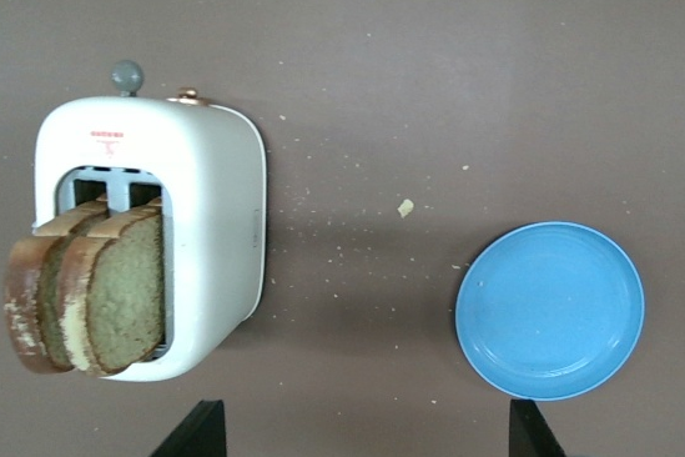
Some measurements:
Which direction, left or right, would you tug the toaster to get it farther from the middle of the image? left
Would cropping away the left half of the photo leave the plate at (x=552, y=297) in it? yes
